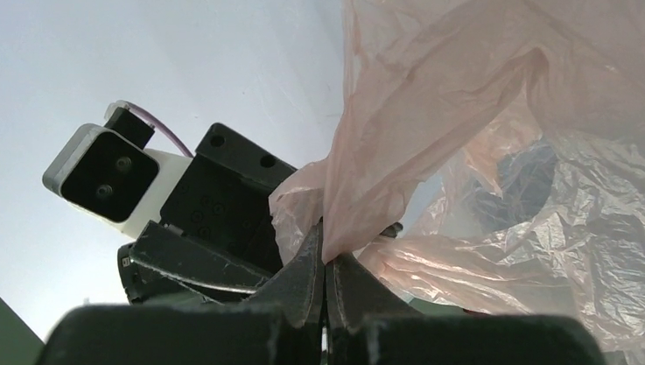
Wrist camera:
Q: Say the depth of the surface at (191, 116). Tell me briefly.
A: Roughly 692 mm.
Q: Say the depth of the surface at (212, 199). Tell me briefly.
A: Roughly 213 mm.
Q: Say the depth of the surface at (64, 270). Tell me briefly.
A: Roughly 710 mm.
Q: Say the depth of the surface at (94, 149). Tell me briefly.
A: Roughly 202 mm.
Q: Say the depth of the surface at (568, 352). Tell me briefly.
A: Roughly 30 mm.
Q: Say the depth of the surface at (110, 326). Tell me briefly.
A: Roughly 32 mm.
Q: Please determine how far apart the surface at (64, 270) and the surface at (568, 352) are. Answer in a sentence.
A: The distance is about 862 mm.
